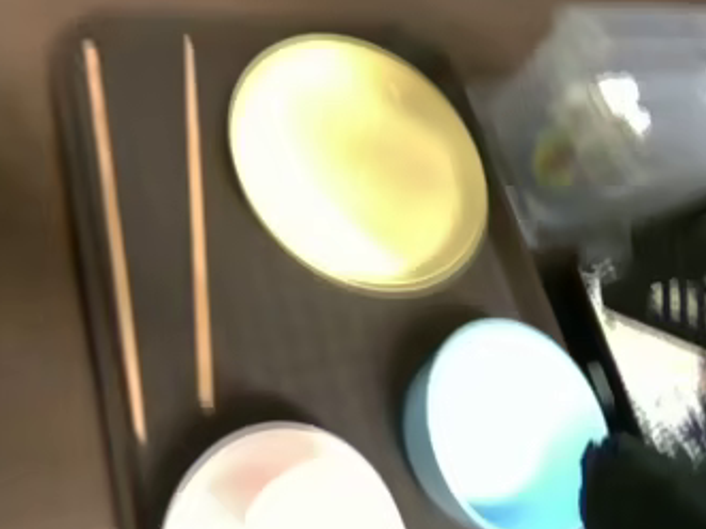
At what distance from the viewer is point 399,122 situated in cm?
50.5

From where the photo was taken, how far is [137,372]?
355 millimetres

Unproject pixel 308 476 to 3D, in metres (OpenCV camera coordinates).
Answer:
(-0.023, 0.103, 0.342)

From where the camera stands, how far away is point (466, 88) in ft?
1.82

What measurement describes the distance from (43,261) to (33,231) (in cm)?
1.9

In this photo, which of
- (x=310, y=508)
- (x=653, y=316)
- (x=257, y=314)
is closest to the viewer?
(x=653, y=316)

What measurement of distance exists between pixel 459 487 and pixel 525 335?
3.78 inches

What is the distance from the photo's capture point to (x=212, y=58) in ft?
1.49

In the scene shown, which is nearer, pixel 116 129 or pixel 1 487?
pixel 1 487

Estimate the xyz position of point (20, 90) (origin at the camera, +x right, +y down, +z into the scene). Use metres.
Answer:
(-0.199, -0.104, 0.386)

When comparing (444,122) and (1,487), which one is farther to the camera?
(444,122)

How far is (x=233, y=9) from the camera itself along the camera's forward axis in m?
0.48

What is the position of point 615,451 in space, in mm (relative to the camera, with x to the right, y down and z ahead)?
(32, 23, 94)

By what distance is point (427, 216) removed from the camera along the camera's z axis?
484mm

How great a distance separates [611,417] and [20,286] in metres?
0.37

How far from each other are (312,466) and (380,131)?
0.822 ft

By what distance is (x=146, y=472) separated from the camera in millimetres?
340

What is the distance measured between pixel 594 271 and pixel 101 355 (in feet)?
1.18

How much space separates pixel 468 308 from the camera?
18.71 inches

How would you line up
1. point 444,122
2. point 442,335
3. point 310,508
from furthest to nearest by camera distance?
1. point 444,122
2. point 442,335
3. point 310,508

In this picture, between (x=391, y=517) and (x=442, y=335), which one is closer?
(x=391, y=517)

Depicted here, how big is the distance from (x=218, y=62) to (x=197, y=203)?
4.34 inches

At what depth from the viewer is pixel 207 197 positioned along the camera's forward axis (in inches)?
16.30
